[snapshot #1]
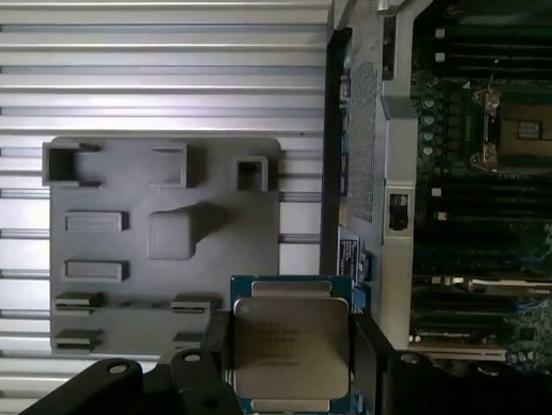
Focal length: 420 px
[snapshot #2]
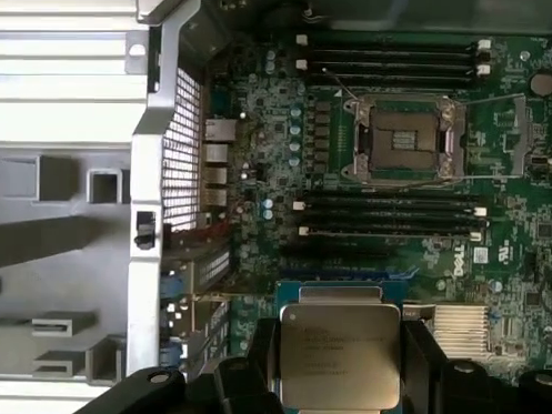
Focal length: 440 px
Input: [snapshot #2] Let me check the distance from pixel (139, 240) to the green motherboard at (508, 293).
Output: 301mm.
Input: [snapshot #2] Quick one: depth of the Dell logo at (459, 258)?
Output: 361mm.
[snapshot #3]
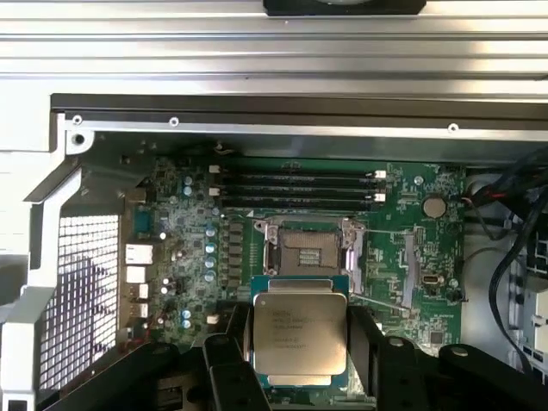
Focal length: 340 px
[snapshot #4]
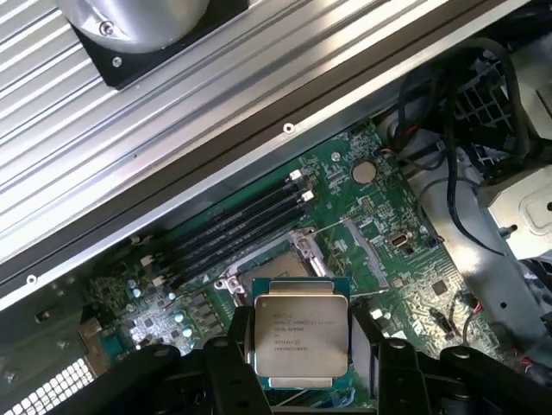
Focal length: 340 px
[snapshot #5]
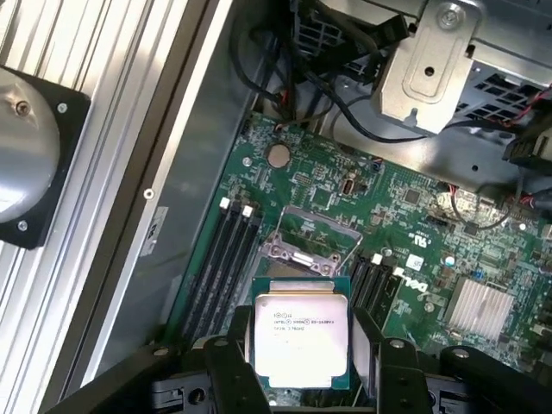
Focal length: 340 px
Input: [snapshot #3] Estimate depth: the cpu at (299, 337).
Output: 138mm.
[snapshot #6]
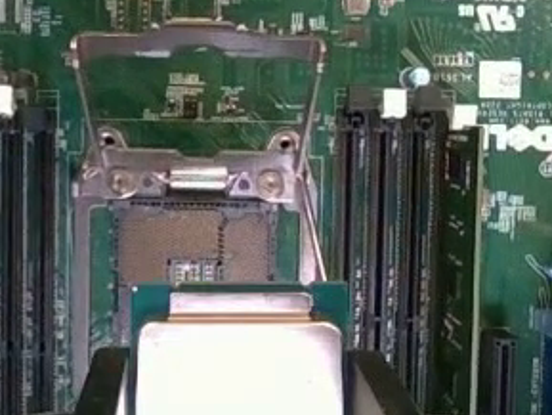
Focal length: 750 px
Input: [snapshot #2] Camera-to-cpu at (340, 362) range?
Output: 138mm.
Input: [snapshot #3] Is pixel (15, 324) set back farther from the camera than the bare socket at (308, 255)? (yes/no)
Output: No.
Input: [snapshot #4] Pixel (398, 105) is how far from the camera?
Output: 234mm.
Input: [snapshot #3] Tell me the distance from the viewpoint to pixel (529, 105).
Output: 163mm.
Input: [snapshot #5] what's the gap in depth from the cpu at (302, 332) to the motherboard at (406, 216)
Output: 160mm.
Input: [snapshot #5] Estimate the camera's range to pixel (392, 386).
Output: 79mm.
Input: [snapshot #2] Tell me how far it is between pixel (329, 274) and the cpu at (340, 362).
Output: 229mm.
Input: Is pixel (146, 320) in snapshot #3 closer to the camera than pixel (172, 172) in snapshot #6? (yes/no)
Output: No.
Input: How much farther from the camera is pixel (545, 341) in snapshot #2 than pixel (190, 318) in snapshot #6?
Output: 212mm.
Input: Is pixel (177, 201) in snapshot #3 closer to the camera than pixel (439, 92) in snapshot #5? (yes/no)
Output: No.
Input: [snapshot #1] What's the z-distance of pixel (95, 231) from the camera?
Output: 378mm.
